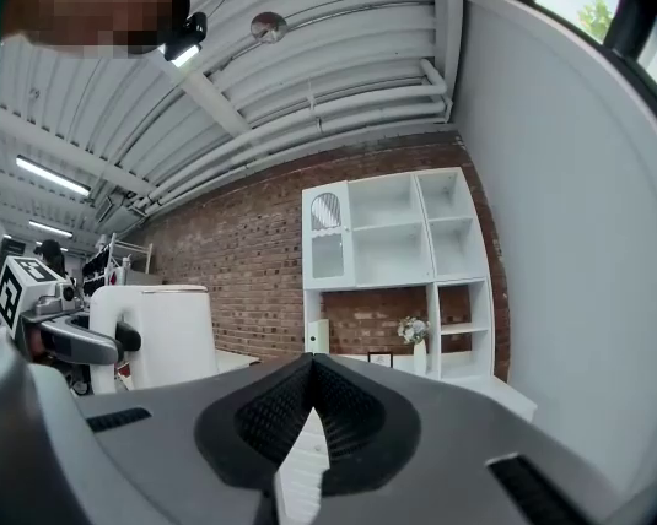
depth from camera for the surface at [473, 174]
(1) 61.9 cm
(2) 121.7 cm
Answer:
(2)
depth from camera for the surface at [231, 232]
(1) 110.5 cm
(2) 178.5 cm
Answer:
(2)
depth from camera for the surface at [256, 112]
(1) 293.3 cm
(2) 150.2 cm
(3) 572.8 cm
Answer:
(2)
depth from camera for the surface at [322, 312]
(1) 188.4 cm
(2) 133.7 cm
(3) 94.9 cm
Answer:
(2)
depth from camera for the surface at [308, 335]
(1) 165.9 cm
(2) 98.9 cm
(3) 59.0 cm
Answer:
(2)
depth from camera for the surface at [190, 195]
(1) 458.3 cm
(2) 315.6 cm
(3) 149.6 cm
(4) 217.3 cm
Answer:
(4)
